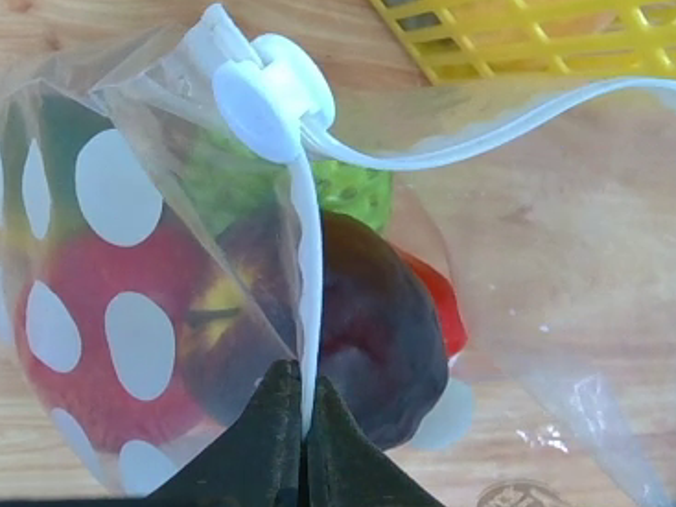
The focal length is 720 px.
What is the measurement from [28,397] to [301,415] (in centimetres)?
25.1

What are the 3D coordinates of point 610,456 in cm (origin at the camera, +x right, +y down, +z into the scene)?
(17.6, 13.1, 46.4)

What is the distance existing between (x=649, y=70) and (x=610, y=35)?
17 millimetres

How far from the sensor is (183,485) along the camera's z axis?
0.276ft

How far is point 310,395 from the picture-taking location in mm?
125

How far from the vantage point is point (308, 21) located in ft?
1.19

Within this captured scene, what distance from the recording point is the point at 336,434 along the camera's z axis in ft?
0.35

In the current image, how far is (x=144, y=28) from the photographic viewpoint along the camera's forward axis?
0.33 m

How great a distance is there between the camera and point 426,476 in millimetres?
409

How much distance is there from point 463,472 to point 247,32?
27.1 centimetres

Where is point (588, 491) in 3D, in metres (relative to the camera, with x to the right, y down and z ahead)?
(0.161, 0.153, 0.459)

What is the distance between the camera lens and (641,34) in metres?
0.23

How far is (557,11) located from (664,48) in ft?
0.13

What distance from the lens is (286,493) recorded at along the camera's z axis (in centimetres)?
8.5

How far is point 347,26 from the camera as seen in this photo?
37.1cm

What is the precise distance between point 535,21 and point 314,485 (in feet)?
0.74

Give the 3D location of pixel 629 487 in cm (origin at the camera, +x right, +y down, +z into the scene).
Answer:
(19.3, 15.5, 47.4)

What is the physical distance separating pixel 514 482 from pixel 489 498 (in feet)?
0.07
